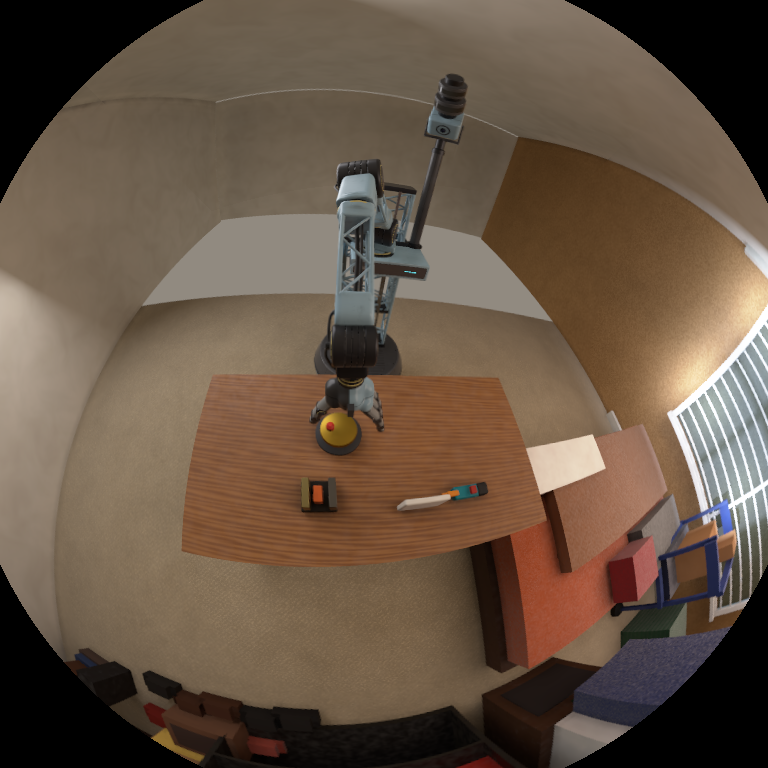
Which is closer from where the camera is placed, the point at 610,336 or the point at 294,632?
the point at 294,632

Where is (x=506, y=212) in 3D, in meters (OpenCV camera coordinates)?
(2.388, -3.344, 3.802)

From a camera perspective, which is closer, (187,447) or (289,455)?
(289,455)

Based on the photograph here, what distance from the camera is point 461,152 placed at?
10.777ft

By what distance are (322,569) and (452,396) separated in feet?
3.754

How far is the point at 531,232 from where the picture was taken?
3284 millimetres

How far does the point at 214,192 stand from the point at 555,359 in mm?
6207

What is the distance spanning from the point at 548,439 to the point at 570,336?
6.142 ft

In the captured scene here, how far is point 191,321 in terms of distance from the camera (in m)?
2.000

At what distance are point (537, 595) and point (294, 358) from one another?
2.264 m

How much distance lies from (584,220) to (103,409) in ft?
19.005

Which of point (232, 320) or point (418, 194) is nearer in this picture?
point (232, 320)

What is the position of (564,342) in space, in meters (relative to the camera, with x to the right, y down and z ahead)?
(2.484, -0.571, 2.881)

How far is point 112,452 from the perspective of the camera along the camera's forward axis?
1.107m

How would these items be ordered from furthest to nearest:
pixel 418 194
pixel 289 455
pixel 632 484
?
pixel 418 194 > pixel 632 484 > pixel 289 455

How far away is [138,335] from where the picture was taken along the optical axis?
1.777 m

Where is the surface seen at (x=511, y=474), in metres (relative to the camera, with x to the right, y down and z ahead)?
(0.495, 0.351, 0.865)

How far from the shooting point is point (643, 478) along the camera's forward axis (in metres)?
1.207

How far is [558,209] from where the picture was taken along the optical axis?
8.464 feet

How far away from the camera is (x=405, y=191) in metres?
0.925

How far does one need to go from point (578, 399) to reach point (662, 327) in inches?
51.66

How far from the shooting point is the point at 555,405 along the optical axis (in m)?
2.131

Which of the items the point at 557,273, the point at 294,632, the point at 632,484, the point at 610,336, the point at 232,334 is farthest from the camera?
the point at 557,273
